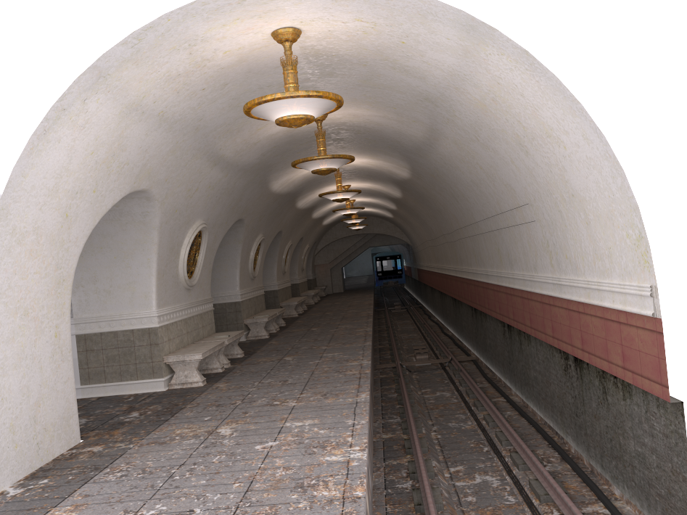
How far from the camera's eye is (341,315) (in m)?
20.5

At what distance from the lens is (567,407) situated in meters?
8.43

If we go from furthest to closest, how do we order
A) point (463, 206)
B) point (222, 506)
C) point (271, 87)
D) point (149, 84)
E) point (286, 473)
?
point (463, 206) > point (271, 87) > point (149, 84) > point (286, 473) > point (222, 506)

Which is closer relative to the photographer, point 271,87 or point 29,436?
point 29,436

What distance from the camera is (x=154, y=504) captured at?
15.7 ft

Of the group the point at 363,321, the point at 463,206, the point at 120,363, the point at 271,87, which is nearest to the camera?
the point at 271,87

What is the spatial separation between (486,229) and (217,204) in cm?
495

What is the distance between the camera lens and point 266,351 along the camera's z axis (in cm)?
1321

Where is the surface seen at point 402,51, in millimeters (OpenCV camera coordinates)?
(621, -2146, 6737)

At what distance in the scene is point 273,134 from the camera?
1058cm

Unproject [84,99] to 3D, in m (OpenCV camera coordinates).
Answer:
(-2.29, -1.40, 5.68)

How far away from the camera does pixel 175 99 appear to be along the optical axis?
7.04m

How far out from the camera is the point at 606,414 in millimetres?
6933

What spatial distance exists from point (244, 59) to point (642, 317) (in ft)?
15.5

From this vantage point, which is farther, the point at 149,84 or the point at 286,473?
the point at 149,84

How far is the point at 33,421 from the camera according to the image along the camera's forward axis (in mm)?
6100

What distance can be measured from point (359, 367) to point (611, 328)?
4.60 metres

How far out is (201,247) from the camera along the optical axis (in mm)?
11807

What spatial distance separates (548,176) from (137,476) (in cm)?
507

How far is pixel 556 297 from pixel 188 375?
550cm

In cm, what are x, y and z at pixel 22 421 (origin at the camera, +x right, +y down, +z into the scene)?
(-297, 151, 591)

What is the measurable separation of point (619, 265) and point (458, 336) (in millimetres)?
14107

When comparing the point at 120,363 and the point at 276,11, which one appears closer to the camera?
the point at 276,11
